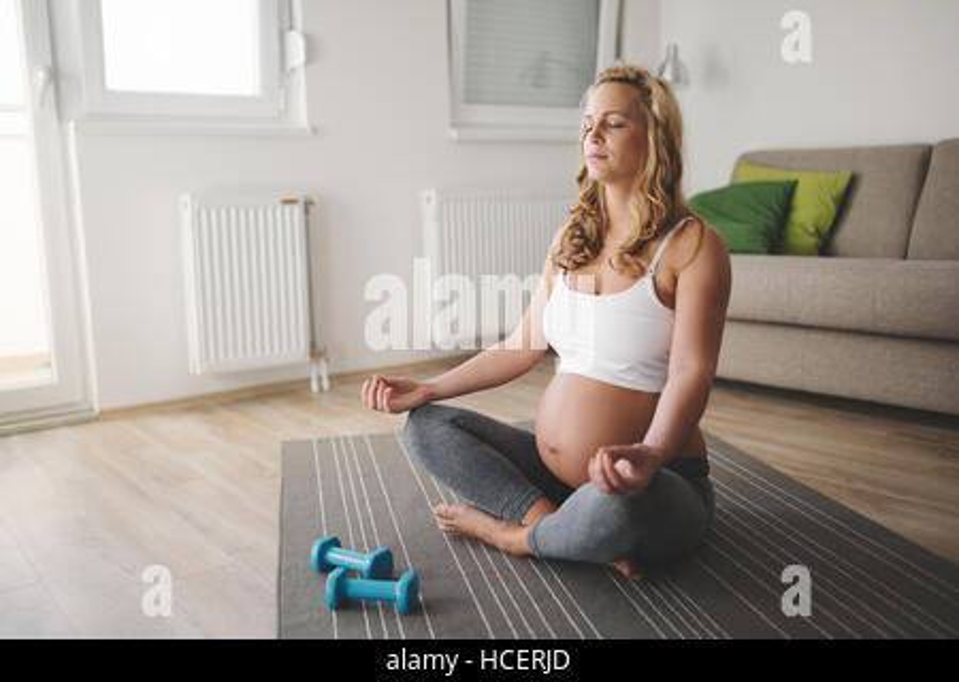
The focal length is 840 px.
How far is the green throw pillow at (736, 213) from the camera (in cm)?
302.9
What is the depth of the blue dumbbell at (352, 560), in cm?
143.7
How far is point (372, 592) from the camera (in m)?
1.32
